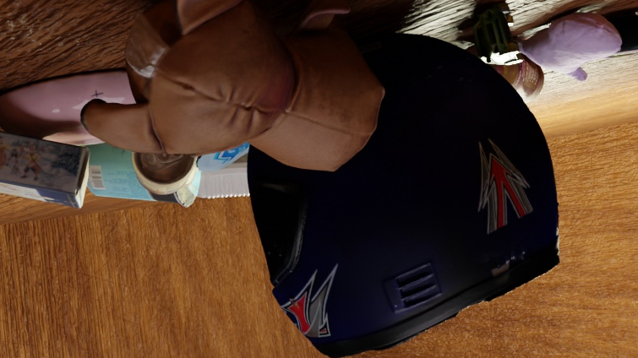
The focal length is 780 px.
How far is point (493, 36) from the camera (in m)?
0.634
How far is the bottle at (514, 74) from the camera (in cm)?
80.3
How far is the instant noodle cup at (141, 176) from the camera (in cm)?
93.6
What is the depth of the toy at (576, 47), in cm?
73.0
